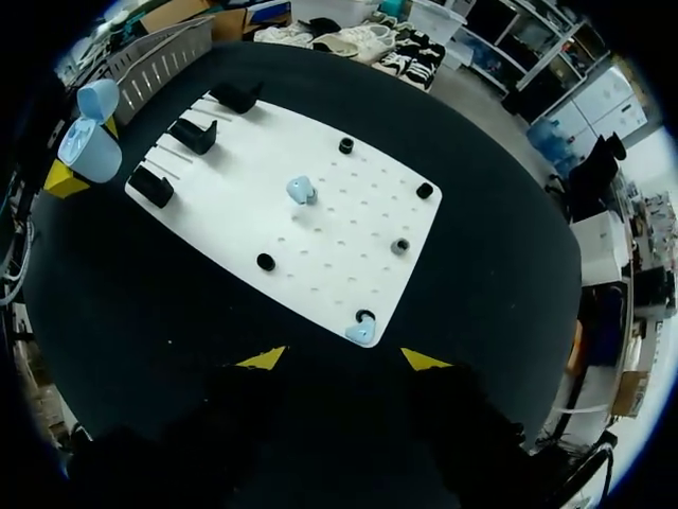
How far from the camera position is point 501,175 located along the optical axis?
231mm

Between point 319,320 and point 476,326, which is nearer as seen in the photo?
point 319,320

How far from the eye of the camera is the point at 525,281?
0.686 ft

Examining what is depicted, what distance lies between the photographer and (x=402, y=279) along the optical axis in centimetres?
17.2

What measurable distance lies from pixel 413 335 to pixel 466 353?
66 millimetres

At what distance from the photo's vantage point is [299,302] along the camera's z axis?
157mm

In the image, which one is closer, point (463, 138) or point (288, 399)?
point (288, 399)

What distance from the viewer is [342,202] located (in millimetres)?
174

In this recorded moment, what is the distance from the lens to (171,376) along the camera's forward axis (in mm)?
135

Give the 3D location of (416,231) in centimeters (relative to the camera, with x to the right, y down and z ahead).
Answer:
(6.2, -2.9, 18.1)

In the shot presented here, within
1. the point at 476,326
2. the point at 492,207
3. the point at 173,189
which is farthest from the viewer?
the point at 492,207

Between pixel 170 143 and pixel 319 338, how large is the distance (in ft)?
0.821

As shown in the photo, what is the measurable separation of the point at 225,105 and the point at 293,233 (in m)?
0.171

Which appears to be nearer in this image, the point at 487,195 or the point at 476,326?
the point at 476,326

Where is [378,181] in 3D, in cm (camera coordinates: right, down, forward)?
(3.0, -7.3, 18.3)

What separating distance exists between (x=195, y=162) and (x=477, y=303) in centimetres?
30.3

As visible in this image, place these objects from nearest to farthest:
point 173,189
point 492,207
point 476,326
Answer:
point 173,189, point 476,326, point 492,207

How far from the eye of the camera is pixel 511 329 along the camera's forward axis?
195mm

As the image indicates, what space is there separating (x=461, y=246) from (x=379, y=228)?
89 mm

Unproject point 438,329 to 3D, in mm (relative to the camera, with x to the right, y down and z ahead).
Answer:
(83, 55, 179)

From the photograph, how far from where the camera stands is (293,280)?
6.25 inches

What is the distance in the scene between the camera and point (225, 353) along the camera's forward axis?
0.148 m

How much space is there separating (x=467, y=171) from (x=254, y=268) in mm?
248
